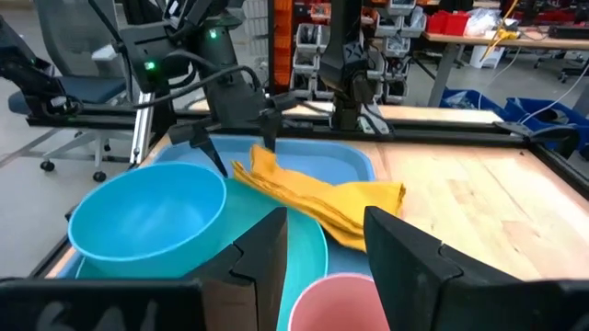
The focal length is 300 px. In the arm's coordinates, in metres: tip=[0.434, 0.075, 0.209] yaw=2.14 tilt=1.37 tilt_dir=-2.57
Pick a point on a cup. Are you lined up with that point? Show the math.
Cup: pixel (336, 303)
Where the gripper would land if lowered straight down: below the picture
Offset right in the picture ≈ 0.020 m
Offset up in the picture ≈ 0.049 m
Picture right, in the arm's axes = (cos(yaw), sin(yaw)) = (cos(2.14), sin(2.14)) = (-0.539, 0.842)
Picture up, in the arm's axes = (-sin(yaw), cos(yaw)) = (-0.842, -0.539)
Move = offset right * picture right + offset up * picture up = 0.020 * (-0.539, 0.842) + 0.049 * (-0.842, -0.539) = (-0.052, -0.010) m
New position = tip + move = (0.434, 0.075) + (-0.052, -0.010) = (0.382, 0.065) m
Distance to move = sqrt((-0.052)^2 + (-0.010)^2) = 0.053 m
Lined up (within 0.02 m)? 0.053 >= 0.02, so no
